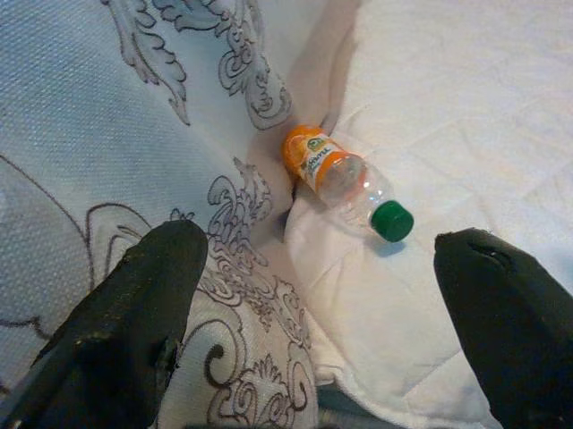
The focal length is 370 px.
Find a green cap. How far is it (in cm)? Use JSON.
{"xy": [391, 221], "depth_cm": 28.6}
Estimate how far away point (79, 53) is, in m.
0.146
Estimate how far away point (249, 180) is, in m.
0.280
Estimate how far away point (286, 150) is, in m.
0.381
